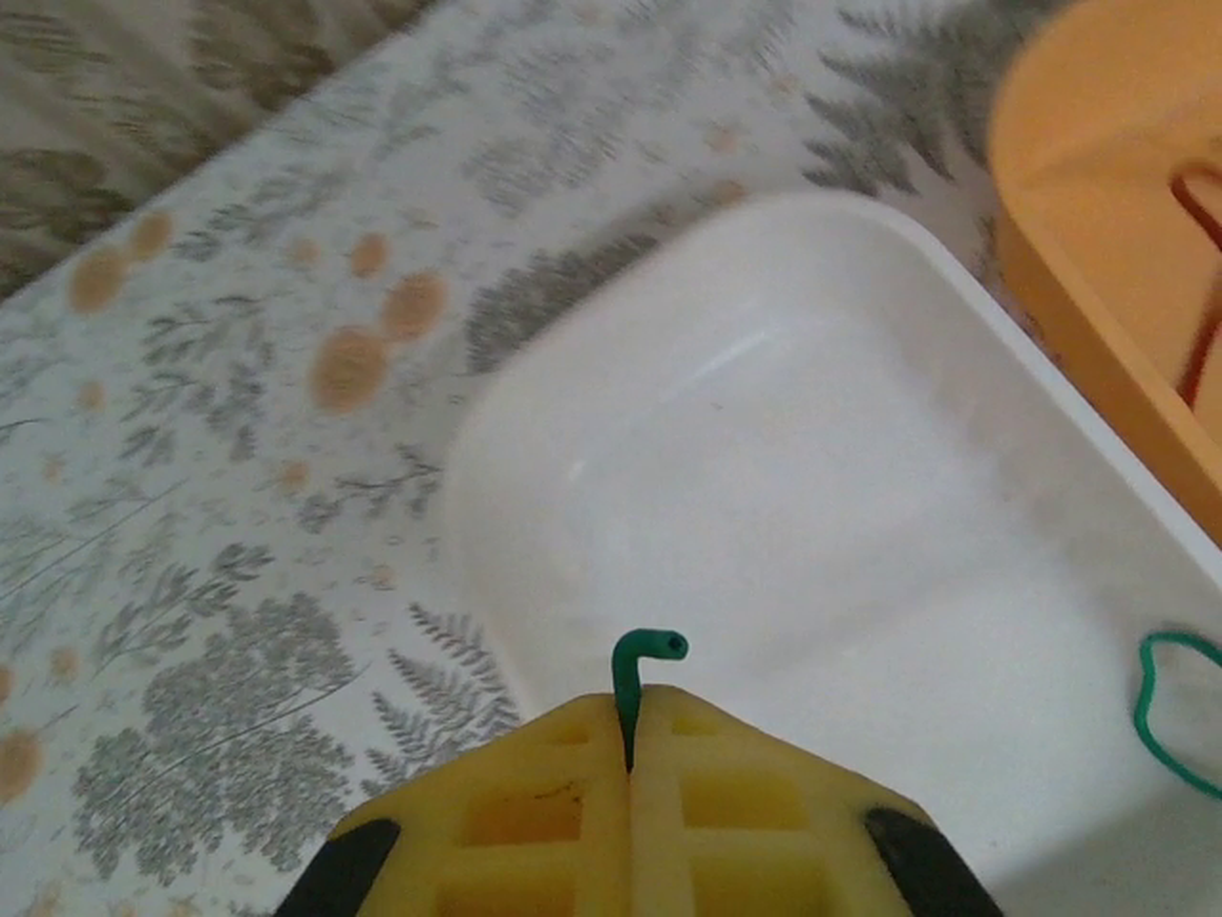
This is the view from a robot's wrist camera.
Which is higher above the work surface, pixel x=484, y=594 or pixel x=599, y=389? pixel x=484, y=594
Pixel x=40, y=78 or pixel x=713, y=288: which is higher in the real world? pixel x=40, y=78
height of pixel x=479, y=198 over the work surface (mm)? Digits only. 0
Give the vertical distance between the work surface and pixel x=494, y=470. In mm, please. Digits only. 51
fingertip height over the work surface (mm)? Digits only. 165
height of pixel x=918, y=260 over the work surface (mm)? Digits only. 61
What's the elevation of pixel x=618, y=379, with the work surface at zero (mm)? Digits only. 32
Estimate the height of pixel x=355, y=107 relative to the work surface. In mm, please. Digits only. 0
